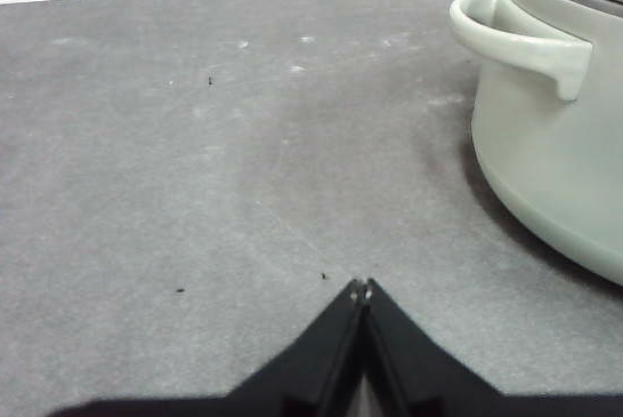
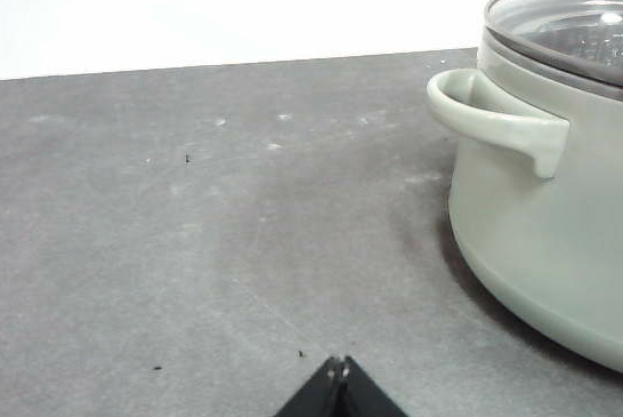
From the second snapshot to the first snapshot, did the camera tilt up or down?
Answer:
down
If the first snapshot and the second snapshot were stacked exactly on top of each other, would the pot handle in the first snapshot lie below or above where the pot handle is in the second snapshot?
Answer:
above
